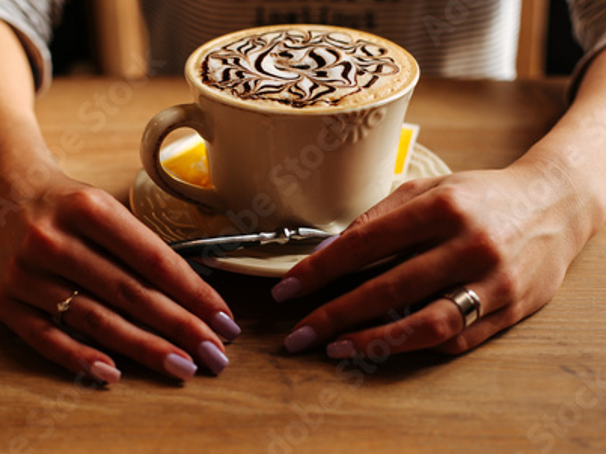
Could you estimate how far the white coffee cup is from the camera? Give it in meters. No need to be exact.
0.48
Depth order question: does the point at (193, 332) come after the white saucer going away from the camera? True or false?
False.
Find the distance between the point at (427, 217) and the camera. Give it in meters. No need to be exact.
0.47
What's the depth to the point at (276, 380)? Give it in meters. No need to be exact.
0.45
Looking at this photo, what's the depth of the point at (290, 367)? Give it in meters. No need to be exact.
0.46
